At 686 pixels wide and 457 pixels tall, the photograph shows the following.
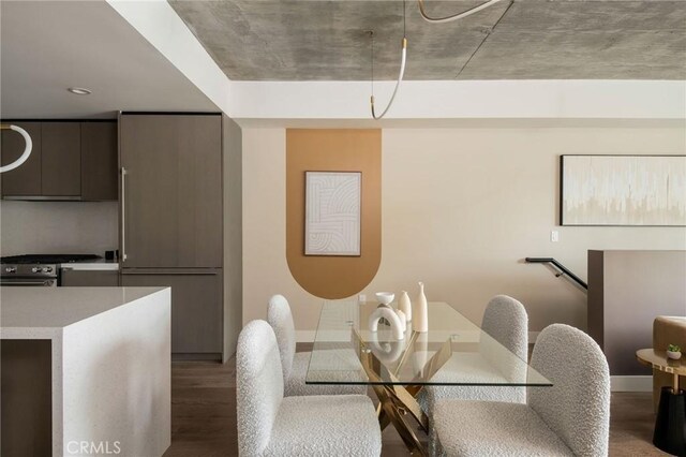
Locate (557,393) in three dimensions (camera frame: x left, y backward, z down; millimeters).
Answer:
(-776, -1453, 594)

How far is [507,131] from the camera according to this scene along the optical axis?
4141 mm

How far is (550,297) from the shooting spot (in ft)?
13.6

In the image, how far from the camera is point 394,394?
1.87m

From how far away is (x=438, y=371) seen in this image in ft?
5.23

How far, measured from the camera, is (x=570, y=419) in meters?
1.35

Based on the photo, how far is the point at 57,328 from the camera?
133 centimetres

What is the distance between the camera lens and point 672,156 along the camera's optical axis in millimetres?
4105

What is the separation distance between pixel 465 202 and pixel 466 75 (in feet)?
4.11

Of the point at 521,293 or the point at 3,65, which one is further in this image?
the point at 521,293

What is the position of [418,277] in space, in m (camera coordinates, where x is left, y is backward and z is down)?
(-0.79, -4.21, 0.51)

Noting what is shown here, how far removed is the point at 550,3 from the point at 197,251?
3.14 metres

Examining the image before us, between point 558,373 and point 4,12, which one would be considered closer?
point 558,373

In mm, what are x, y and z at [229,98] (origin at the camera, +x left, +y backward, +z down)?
(1052, -3744, -1211)

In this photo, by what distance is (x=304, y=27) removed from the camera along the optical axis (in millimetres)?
2697

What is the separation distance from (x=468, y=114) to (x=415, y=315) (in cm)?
241

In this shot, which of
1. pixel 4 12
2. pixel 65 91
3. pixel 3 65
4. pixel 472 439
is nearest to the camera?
pixel 472 439

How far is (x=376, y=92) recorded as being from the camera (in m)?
3.75

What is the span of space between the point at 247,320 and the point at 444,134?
9.20ft

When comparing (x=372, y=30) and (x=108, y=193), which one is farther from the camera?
(x=108, y=193)

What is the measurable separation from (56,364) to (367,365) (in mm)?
1096

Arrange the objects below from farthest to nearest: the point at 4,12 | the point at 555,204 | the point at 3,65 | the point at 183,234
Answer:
1. the point at 555,204
2. the point at 183,234
3. the point at 3,65
4. the point at 4,12

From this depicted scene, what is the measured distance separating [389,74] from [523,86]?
4.15 ft
